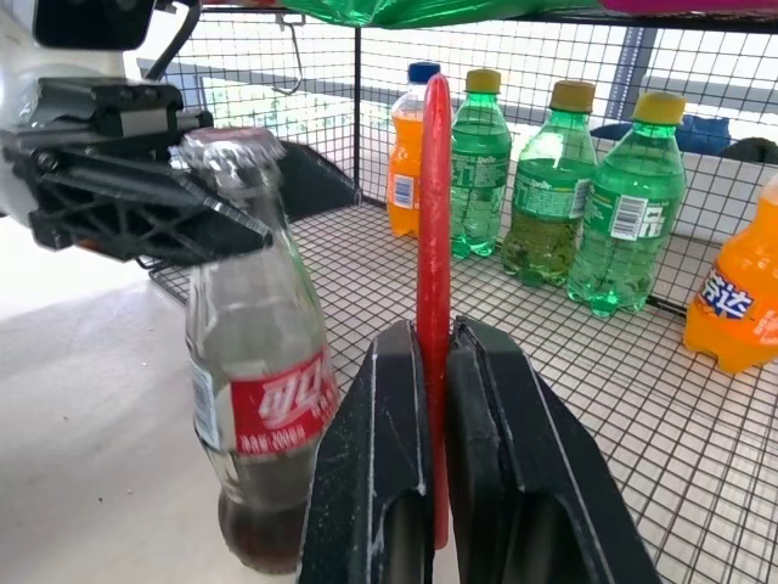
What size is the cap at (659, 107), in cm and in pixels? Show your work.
Real span: about 2.0 cm
Edge pixels: (659, 93), (659, 124)
Span in the image = 124 - 93 = 31 px
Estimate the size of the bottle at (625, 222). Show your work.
Real span: about 16.2 cm
Edge pixels: (594, 314), (671, 94)
Span in the image = sqrt((671 - 594)^2 + (314 - 94)^2) = 233 px
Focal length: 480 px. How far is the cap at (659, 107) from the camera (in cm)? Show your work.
Distance = focal length * real span / span in the image = 480 * 2.0 / 31 = 31.0 cm
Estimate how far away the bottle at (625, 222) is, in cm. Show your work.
Distance = focal length * real span / span in the image = 480 * 16.2 / 233 = 33.4 cm
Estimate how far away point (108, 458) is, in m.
0.256
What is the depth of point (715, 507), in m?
0.234
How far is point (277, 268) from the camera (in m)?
0.150
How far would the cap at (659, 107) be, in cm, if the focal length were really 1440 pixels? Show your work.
Distance = focal length * real span / span in the image = 1440 * 2.0 / 31 = 92.9 cm
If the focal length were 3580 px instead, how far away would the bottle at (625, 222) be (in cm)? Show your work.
Distance = focal length * real span / span in the image = 3580 * 16.2 / 233 = 248.9 cm
